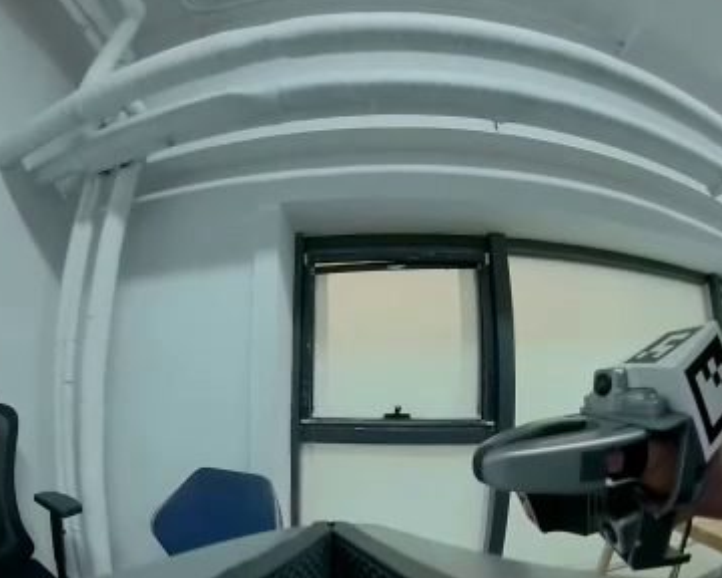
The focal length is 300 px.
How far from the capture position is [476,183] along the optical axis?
1224 mm

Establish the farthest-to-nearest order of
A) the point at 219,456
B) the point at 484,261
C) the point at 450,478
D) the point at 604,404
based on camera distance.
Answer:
the point at 484,261, the point at 450,478, the point at 219,456, the point at 604,404

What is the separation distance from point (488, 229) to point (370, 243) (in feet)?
1.787

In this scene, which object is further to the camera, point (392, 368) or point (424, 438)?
point (392, 368)

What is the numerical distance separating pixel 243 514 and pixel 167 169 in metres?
1.442

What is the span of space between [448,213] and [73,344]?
1.562 meters

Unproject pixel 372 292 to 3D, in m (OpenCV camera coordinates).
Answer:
(0.051, 0.012, 1.429)

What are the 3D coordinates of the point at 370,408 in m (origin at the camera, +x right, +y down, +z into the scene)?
(0.048, 0.525, 1.272)

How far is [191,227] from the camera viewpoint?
3.929 feet

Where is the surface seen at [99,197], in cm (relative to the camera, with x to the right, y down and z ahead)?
(-107.2, -45.6, 103.7)

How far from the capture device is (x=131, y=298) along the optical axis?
3.656 ft

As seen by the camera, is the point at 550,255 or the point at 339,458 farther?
the point at 550,255

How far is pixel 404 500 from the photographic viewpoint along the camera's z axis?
1108 mm

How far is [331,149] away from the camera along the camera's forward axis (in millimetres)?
1258

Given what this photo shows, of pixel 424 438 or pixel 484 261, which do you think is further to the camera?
pixel 484 261

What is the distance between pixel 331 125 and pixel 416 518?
1.669 meters

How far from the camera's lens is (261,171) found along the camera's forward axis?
49.69 inches

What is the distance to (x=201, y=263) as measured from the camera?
114.2 cm

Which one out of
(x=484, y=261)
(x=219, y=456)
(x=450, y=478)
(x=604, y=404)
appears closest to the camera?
(x=604, y=404)

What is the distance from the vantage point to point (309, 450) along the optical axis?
1177 mm

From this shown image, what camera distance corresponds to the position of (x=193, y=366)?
3.322 feet

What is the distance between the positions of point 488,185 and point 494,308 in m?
0.512

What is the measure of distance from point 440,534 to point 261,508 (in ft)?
2.973
